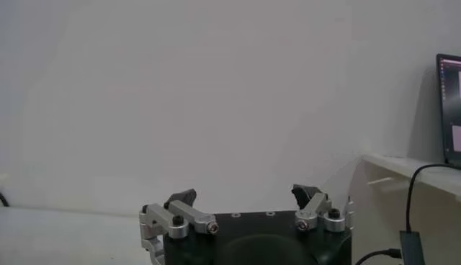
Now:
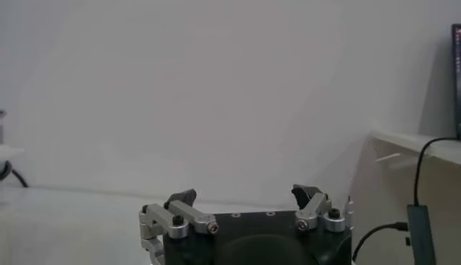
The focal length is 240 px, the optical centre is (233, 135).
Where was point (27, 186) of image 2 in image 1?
[8, 205]
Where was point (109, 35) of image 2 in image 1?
[105, 53]
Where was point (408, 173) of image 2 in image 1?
[400, 197]
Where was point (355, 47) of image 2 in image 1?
[347, 73]
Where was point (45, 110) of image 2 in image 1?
[34, 126]
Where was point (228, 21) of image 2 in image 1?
[224, 44]
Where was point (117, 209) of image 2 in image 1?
[103, 231]
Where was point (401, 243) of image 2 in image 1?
out of view
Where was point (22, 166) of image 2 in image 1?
[4, 183]
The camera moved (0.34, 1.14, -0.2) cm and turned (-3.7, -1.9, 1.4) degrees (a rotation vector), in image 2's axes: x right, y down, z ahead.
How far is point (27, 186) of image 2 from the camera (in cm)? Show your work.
In image 1: (8, 205)
Lens distortion: small
Corrected for the turn = (8, 205) rotated by (3.7, 1.9, -1.4) degrees = (28, 192)
Shift in y = 192 - 186 = 6 px, too small to triangulate
Depth ~ 55.0 cm
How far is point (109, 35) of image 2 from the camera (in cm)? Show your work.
In image 1: (105, 53)
Lens distortion: small
Corrected for the turn = (105, 53) rotated by (3.7, 1.9, -1.4) degrees = (110, 40)
Shift in y = 40 - 35 = 5 px, too small to triangulate
Depth ~ 49.8 cm
